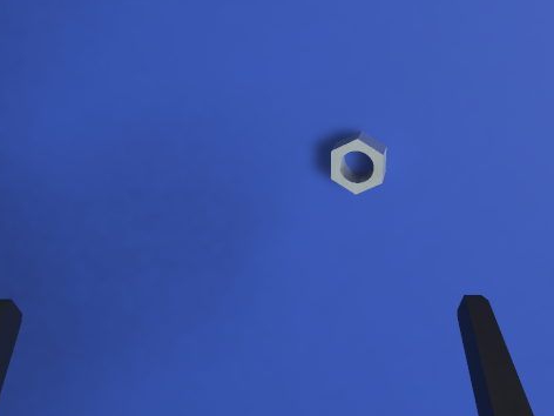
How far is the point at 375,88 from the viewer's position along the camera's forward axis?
21.2 centimetres

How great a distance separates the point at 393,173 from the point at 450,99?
0.115 ft

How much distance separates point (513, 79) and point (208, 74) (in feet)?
0.37

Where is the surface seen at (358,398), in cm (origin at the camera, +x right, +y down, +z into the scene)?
(3.8, 8.9, 27.6)

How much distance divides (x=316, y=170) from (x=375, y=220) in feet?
0.10

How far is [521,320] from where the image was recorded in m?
0.23

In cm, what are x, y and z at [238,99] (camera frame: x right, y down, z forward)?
(-1.5, -4.3, 22.9)

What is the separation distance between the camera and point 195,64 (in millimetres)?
228

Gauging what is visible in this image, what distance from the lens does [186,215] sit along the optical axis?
0.26 meters

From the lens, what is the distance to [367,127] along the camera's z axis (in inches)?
8.64

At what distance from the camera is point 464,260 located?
0.23 m

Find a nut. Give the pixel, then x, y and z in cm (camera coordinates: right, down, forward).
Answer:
(358, 178), at (3.1, -1.2, 22.4)

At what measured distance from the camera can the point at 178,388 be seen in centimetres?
30.8

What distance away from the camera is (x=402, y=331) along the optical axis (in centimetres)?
25.4
